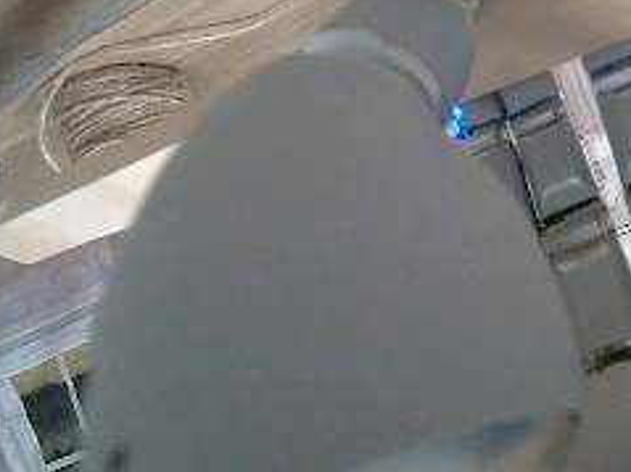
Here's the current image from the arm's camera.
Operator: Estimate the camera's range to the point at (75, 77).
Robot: 37.5 centimeters.
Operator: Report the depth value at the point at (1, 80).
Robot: 36.1 centimeters.
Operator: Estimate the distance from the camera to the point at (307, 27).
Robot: 38.7 centimeters.
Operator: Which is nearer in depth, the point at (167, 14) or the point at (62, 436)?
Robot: The point at (167, 14).
